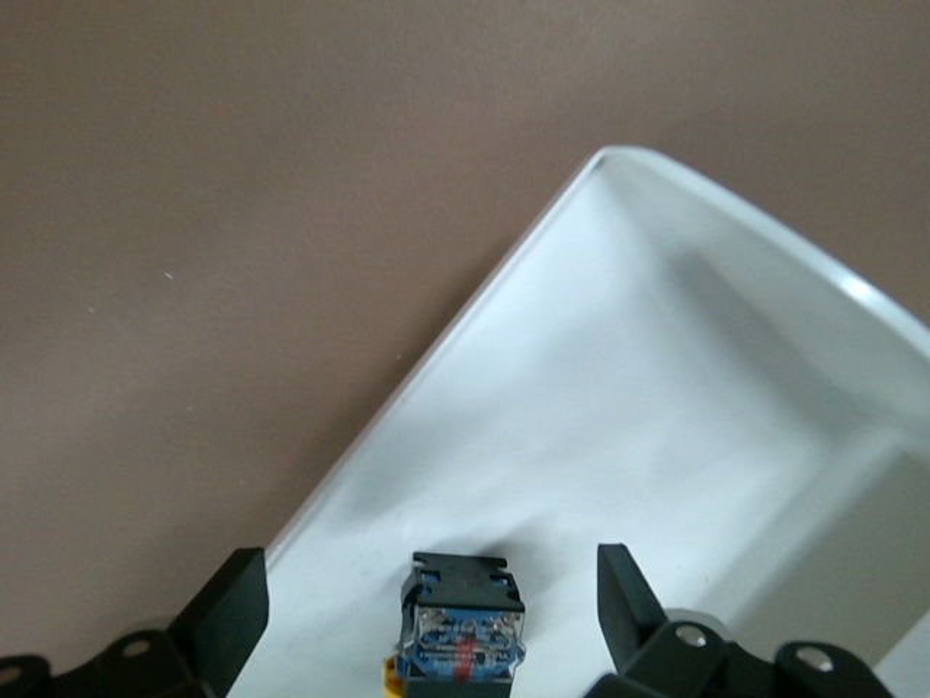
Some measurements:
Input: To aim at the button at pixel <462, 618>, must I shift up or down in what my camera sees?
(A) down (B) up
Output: A
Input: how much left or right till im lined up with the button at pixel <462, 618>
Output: Right 0.9 cm.
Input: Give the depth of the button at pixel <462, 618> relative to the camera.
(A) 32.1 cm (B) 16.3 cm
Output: B
